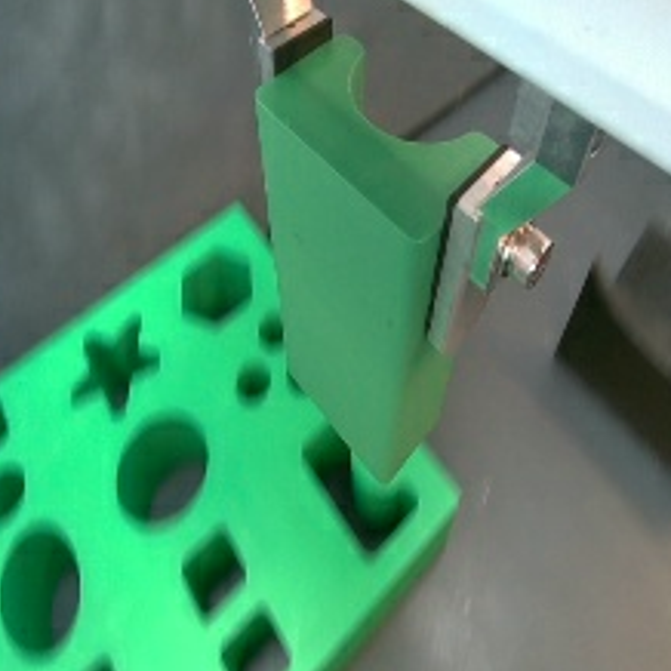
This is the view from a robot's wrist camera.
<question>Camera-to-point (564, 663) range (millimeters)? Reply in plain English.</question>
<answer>I'd estimate 265 millimetres.</answer>
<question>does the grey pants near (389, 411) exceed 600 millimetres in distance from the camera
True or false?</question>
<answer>I don't see any grey pants in this image.</answer>
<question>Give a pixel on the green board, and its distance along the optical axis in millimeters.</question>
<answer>(93, 570), 252 millimetres</answer>
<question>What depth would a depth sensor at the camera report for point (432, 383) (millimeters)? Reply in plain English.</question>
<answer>It's roughly 174 millimetres from the lens.</answer>
